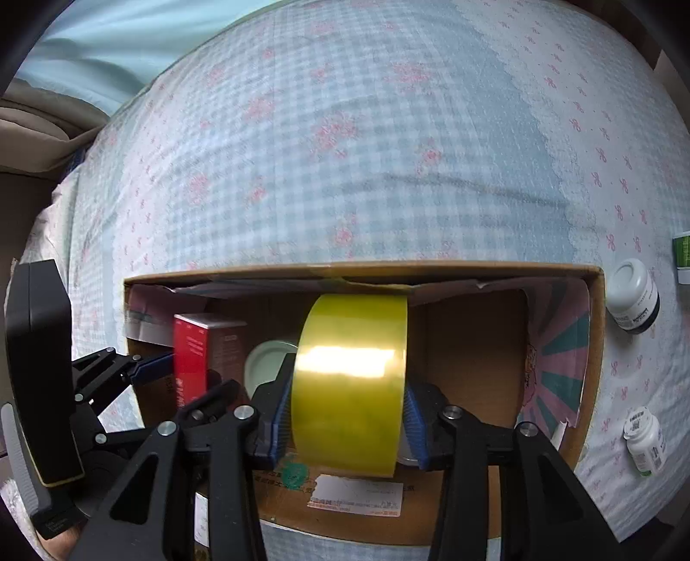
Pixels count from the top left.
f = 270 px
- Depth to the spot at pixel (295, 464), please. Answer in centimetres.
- 18.5 cm
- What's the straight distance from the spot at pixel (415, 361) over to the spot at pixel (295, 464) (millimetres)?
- 132 mm
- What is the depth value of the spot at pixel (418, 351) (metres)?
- 0.195 m
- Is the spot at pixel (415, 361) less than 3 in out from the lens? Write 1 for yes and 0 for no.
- 0
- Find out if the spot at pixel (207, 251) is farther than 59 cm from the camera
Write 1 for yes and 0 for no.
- 0
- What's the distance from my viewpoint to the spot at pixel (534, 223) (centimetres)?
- 17.0 cm
